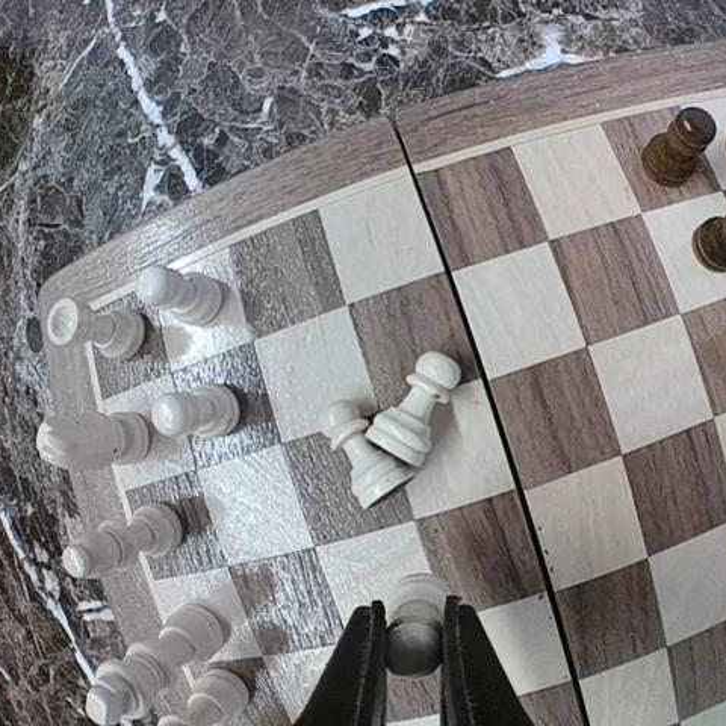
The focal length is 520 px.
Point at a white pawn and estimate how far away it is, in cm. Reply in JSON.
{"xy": [400, 430], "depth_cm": 12.2}
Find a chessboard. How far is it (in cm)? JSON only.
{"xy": [487, 226], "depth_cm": 13.8}
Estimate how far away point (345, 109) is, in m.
0.174
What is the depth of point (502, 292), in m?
0.137
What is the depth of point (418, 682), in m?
0.132
